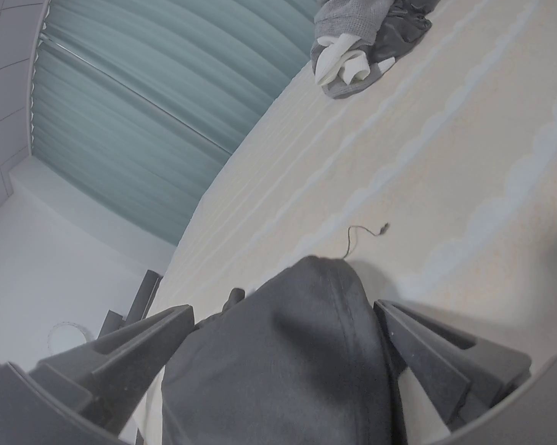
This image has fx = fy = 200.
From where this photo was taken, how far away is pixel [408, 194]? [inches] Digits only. 4.4
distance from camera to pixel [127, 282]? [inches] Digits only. 78.9
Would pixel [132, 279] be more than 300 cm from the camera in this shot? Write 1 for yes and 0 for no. 0
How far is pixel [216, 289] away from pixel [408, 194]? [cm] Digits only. 28.2
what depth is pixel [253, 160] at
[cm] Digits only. 55.0
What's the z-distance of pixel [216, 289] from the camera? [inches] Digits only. 11.5
